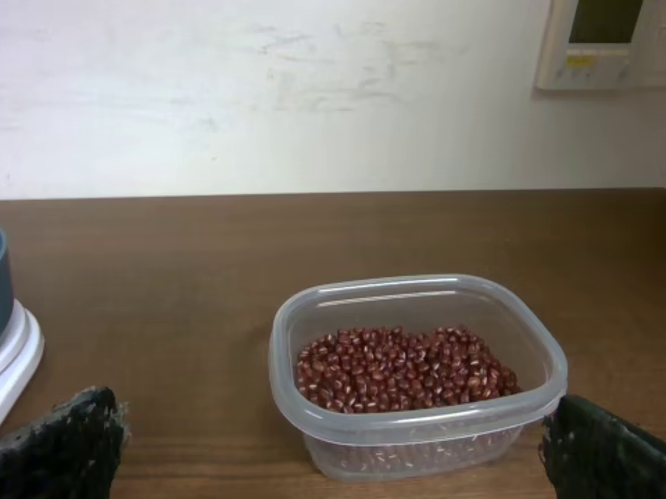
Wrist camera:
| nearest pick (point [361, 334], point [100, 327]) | point [361, 334] |
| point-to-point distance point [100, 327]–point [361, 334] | 22.6 cm |
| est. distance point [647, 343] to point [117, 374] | 42.0 cm |
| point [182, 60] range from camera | 53.1 cm |
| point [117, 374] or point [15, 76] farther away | point [15, 76] |
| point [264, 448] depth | 28.0 cm |
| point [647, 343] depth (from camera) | 36.5 cm |
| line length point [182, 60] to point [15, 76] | 19.4 cm |
